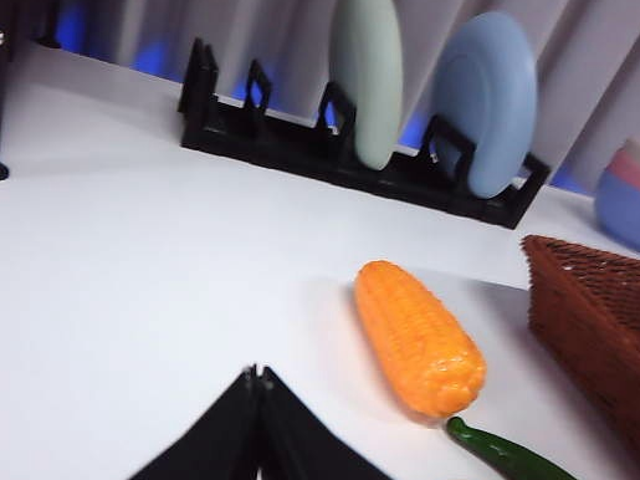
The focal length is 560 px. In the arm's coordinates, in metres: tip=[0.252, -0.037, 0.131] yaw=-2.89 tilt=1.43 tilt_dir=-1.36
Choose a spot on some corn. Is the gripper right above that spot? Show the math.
Corn: at (418, 337)
Where the gripper would land: below the image
Error right in the image ≈ 0.114 m
Error up in the image ≈ 0.154 m
Image right, in the arm's axes = (cos(yaw), sin(yaw)) = (cos(-2.89), sin(-2.89)) = (-0.969, -0.249)
Image up, in the arm's axes = (-sin(yaw), cos(yaw)) = (0.249, -0.969)
Move = error right × image right + error up × image up = 0.114 × (-0.969, -0.249) + 0.154 × (0.249, -0.969) = (-0.072, -0.178) m
New position = tip + move = (0.252, -0.037) + (-0.072, -0.178) = (0.180, -0.215) m
Length of the move = √((-0.072)² + (-0.178)²) = 0.192 m
Lined up (within 0.02 m)? 0.192 ≥ 0.02, so no
